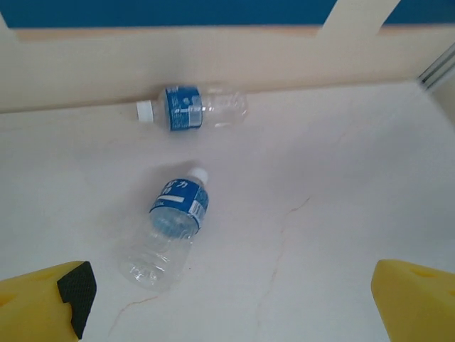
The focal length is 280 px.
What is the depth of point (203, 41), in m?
0.39
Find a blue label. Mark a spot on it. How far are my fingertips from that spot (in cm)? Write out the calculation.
Where the fingertips would meet: pixel (232, 274), depth: about 9.4 cm
Blue label: pixel (183, 103), depth: about 38.6 cm
Forward = object depth - fingertip depth = 38.6 - 9.4 = 29.2 cm
Right of the fingertips: about -6.3 cm
Down from the fingertips: about -12.7 cm
Straight-line distance = sqrt(forward^2 + right^2 + down^2) = sqrt(29.2^2 + (-6.3)^2 + (-12.7)^2) = 32.5 cm
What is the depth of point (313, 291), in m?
0.36
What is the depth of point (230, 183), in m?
0.41
